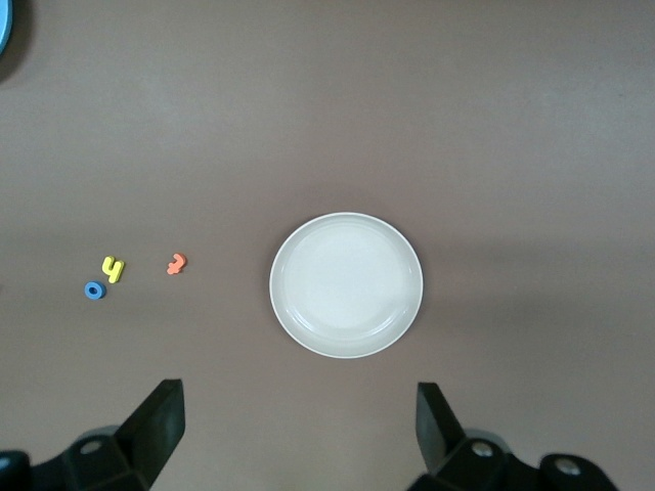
> How far is the beige plate near (346,284) laterally from where the fingertips are, in metres? Round it.
right 0.04
> How far in front of the end effector tip, along its axis, is the beige plate near (346,284), in metres? Round it.
0.37
